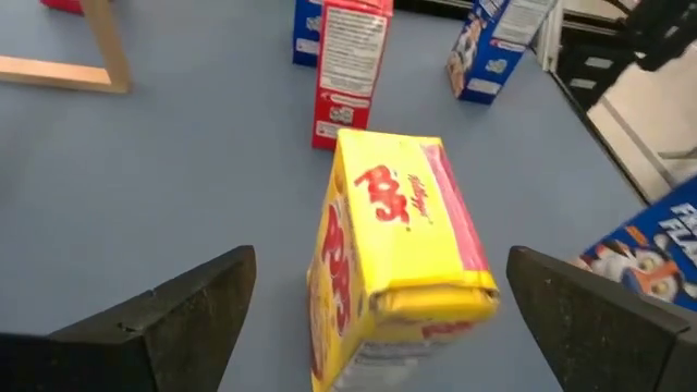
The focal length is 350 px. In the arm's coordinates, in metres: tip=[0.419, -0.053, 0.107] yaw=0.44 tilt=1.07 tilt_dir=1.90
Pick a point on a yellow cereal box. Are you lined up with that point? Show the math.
Yellow cereal box: pixel (403, 289)
Going straight down, the gripper lands at: (383, 260)
Gap right in the picture ≈ 0.002 m
Gap up in the picture ≈ -0.014 m
Picture right, in the arm's axes = (cos(yaw), sin(yaw)) = (cos(0.44), sin(0.44)) = (0.905, 0.426)
Picture up, in the arm's axes = (-sin(yaw), cos(yaw)) = (-0.426, 0.905)
Move = gap right · picture right + gap up · picture up = 0.002 · (0.905, 0.426) + (-0.014) · (-0.426, 0.905) = (0.008, -0.012) m
Target = tip + move = (0.419, -0.053) + (0.008, -0.012) = (0.427, -0.065) m
Length of the move = √(0.008² + (-0.012)²) = 0.014 m
Lined up (within 0.02 m)? 0.014 < 0.02, so yes
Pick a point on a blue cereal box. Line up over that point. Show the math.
Blue cereal box: pixel (504, 21)
Going straight down, the gripper lands at: (383, 260)
Gap right in the picture ≈ 0.133 m
Gap up in the picture ≈ 0.270 m
Picture right, in the arm's axes = (cos(yaw), sin(yaw)) = (cos(0.44), sin(0.44)) = (0.905, 0.426)
Picture up, in the arm's axes = (-sin(yaw), cos(yaw)) = (-0.426, 0.905)
Move = gap right · picture right + gap up · picture up = 0.133 · (0.905, 0.426) + 0.270 · (-0.426, 0.905) = (0.005, 0.301) m
Target = tip + move = (0.419, -0.053) + (0.005, 0.301) = (0.424, 0.248) m
Length of the move = √(0.005² + 0.301²) = 0.301 m
Lined up before moving (within 0.02 m)? 0.301 ≥ 0.02, so no
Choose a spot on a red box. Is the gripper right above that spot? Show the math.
Red box: pixel (354, 17)
Going straight down, the gripper lands at: (383, 260)
Gap right in the picture ≈ -0.010 m
Gap up in the picture ≈ 0.157 m
Picture right, in the arm's axes = (cos(yaw), sin(yaw)) = (cos(0.44), sin(0.44)) = (0.905, 0.426)
Picture up, in the arm's axes = (-sin(yaw), cos(yaw)) = (-0.426, 0.905)
Move = gap right · picture right + gap up · picture up = -0.010 · (0.905, 0.426) + 0.157 · (-0.426, 0.905) = (-0.076, 0.138) m
Target = tip + move = (0.419, -0.053) + (-0.076, 0.138) = (0.343, 0.085) m
Length of the move = √((-0.076)² + 0.138²) = 0.158 m
Lined up (within 0.02 m)? 0.158 ≥ 0.02, so no
